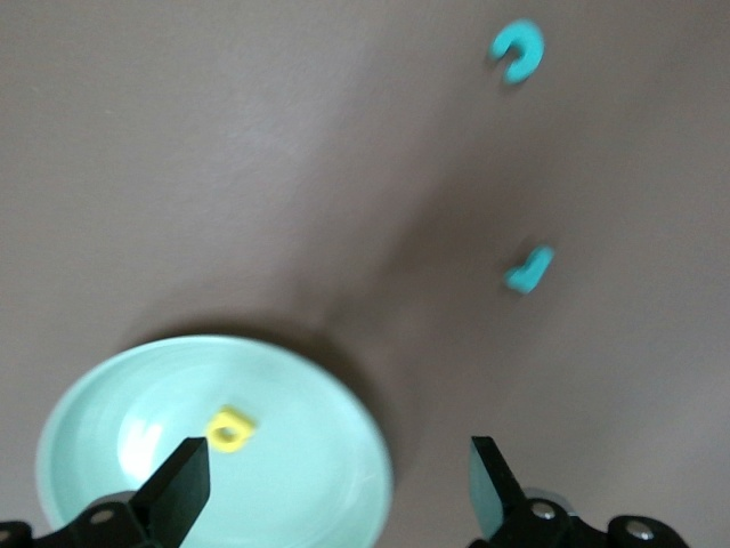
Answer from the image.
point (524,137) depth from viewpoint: 233 mm
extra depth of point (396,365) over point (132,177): 36 mm
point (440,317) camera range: 259 mm
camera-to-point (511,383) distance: 272 mm
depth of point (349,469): 270 mm
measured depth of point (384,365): 265 mm
